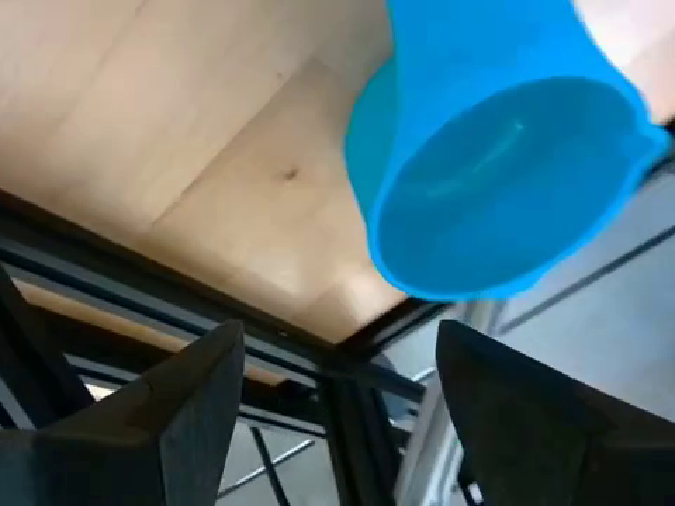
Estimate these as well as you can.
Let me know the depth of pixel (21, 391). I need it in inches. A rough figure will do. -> 5 inches
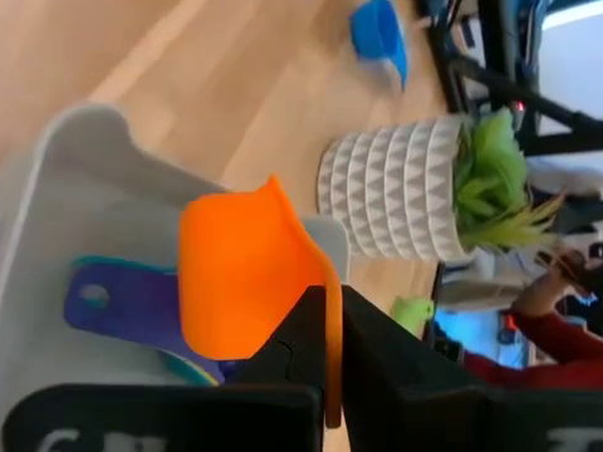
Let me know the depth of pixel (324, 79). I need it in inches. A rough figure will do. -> 16 inches
